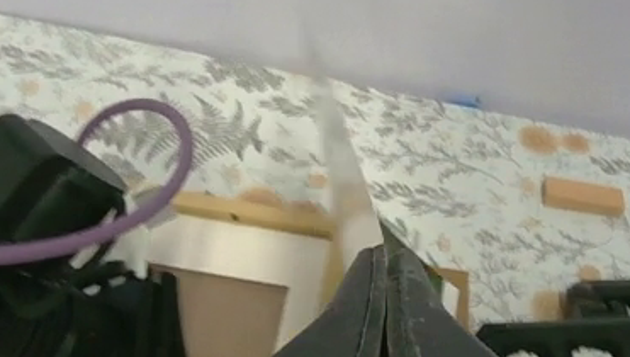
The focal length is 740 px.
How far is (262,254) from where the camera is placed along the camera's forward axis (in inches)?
23.63

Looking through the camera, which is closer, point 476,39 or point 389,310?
point 389,310

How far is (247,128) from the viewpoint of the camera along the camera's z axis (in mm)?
697

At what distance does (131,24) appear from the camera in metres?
0.76

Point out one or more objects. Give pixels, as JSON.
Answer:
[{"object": "thin sheet", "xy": [343, 158]}]

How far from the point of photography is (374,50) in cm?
73.0

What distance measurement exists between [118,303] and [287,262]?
0.645ft

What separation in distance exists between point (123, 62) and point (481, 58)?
35.3cm

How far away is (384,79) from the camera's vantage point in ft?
2.48

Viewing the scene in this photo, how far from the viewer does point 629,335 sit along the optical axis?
51.8 centimetres

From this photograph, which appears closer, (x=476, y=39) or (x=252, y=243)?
(x=252, y=243)

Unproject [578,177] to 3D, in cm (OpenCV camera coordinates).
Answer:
(25.8, -0.1, 69.6)

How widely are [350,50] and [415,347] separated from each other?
661 millimetres

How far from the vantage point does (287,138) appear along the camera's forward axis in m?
0.69

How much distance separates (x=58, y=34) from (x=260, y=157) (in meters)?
0.26

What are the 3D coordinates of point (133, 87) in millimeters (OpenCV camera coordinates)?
(-171, -87, 720)

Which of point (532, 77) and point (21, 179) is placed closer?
point (21, 179)

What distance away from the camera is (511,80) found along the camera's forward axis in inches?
28.66
